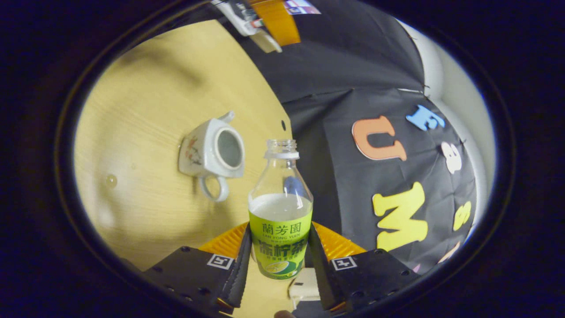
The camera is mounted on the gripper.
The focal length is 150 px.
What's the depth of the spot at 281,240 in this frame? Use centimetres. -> 10.0
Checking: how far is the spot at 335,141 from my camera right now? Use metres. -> 0.731
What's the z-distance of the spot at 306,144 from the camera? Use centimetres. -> 78.2
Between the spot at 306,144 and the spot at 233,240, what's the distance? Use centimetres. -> 73.3
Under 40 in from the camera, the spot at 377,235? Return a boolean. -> true
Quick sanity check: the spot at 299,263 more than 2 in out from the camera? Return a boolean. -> true
